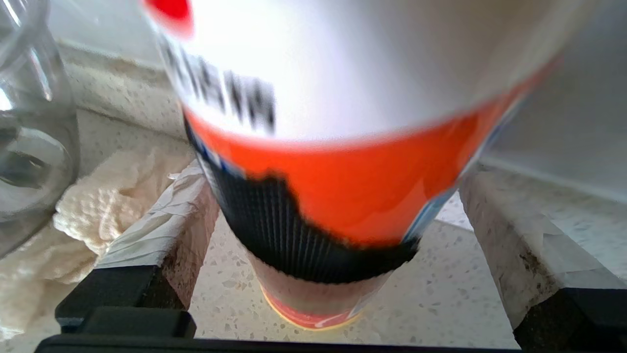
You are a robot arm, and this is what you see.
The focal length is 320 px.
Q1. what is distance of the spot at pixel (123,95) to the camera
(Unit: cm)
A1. approximately 20.0 centimeters

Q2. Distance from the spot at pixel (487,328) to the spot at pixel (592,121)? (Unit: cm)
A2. approximately 10.0 centimeters

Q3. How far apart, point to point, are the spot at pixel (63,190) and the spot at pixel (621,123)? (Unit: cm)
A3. approximately 24.9 centimeters

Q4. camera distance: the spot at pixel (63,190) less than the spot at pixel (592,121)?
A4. no

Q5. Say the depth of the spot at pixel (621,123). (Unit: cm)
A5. approximately 11.1 centimeters

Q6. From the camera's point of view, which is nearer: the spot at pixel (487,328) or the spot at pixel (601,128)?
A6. the spot at pixel (601,128)

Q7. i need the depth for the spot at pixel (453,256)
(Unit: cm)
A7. approximately 16.9 centimeters

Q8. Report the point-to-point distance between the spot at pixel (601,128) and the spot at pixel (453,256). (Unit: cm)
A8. approximately 8.6 centimeters

